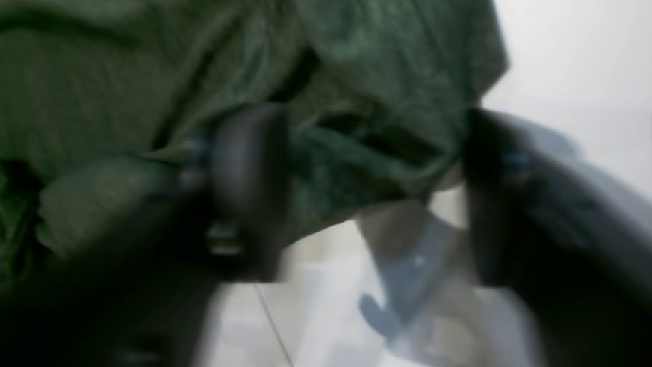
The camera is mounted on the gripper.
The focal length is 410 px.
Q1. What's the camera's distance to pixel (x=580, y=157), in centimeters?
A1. 9.8cm

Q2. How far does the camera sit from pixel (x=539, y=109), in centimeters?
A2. 10.0cm

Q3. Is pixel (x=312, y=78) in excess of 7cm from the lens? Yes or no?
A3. Yes

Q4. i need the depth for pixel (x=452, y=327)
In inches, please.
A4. 5.3in

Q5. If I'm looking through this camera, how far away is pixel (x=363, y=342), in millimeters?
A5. 161mm

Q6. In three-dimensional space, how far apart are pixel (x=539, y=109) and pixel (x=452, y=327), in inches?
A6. 3.1in

